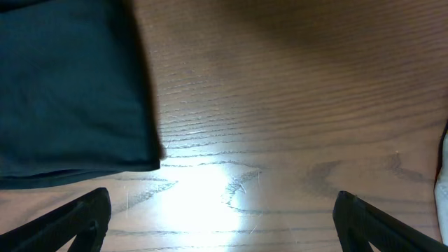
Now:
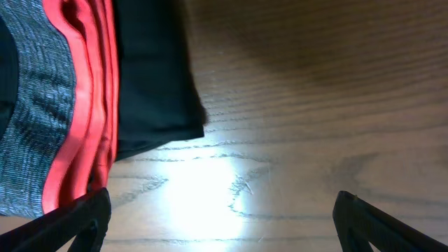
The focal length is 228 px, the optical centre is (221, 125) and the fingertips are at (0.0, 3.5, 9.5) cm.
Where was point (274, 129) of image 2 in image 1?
[262, 141]
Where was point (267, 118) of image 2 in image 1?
[256, 133]
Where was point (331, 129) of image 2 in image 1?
[305, 142]
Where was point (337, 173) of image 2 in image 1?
[311, 176]
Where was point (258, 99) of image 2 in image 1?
[250, 119]
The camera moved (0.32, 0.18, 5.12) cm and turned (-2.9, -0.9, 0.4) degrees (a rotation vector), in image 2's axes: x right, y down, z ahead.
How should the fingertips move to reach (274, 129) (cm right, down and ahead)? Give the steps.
In image 1: (262, 141)
Lens distortion: small
With the camera's turn undone = (262, 141) rotated by (2.9, 0.9, -0.4) degrees = (266, 129)
Shift in x = 266 - 274 = -8 px, too small to triangulate
Estimated depth: about 16.9 cm
Right of the camera = (x - centre x) * depth / focal length = (274 - 221) * 16.9 / 228 = 3.9 cm
Down from the camera = (y - centre y) * depth / focal length = (129 - 125) * 16.9 / 228 = 0.3 cm
From the fingertips = (right, down, depth) - fingertips = (3.9, 0.3, 16.9) - (0.0, 3.5, 9.5) = (3.9, -3.2, 7.4) cm
Is that point where the fingertips would close? no
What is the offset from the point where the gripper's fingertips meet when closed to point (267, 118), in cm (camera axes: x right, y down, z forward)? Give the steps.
In image 1: (256, 133)
Lens distortion: small
With the camera's turn undone = (256, 133) rotated by (2.9, 0.9, -0.4) degrees = (260, 121)
Shift in x = 260 - 267 = -7 px, too small to triangulate
Estimated depth: about 16.7 cm
Right of the camera = (x - centre x) * depth / focal length = (267 - 221) * 16.7 / 228 = 3.4 cm
Down from the camera = (y - centre y) * depth / focal length = (118 - 125) * 16.7 / 228 = -0.5 cm
From the fingertips = (right, down, depth) - fingertips = (3.4, -0.5, 16.7) - (0.0, 3.5, 9.5) = (3.4, -4.0, 7.2) cm
Is that point where the fingertips would close? no
